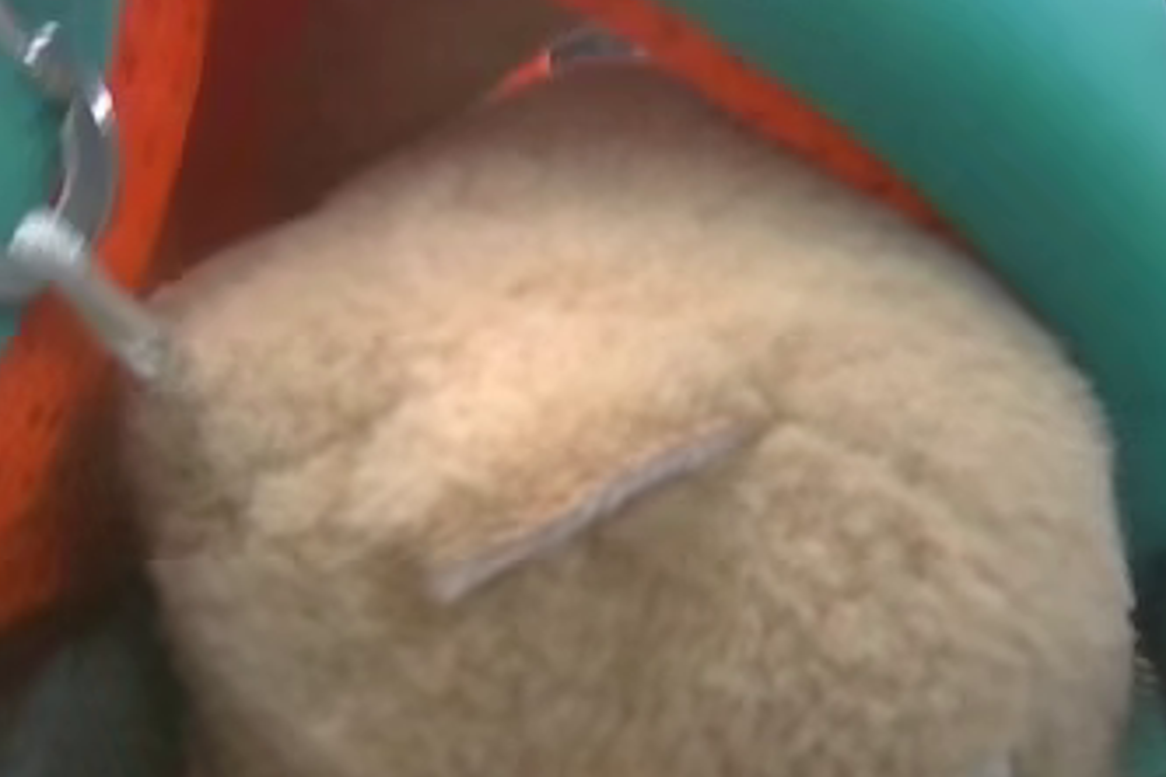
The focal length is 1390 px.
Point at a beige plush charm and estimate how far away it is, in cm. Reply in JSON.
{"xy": [621, 610], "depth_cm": 7.1}
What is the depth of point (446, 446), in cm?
6.9
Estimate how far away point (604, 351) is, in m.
0.071
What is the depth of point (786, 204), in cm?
7.6
